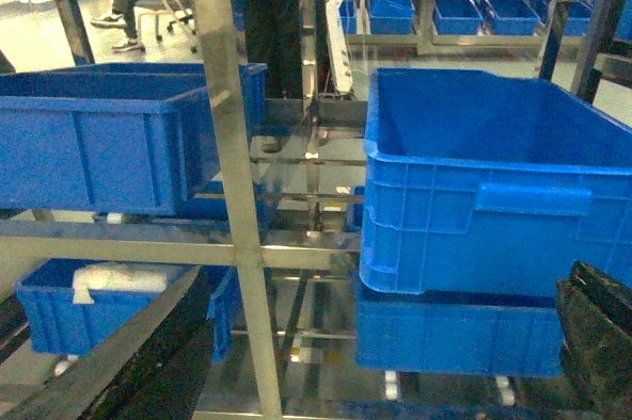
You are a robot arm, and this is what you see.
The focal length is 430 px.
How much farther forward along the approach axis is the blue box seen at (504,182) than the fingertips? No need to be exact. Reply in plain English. In the pointing direction, the distance still to close between the jaws and the blue box seen at (504,182) is 27 centimeters.
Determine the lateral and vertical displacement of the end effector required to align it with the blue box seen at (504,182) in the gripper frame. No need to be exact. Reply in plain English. The sideways and vertical offset from the gripper's axis to the blue box seen at (504,182) is 13 centimeters to the right and 15 centimeters down.
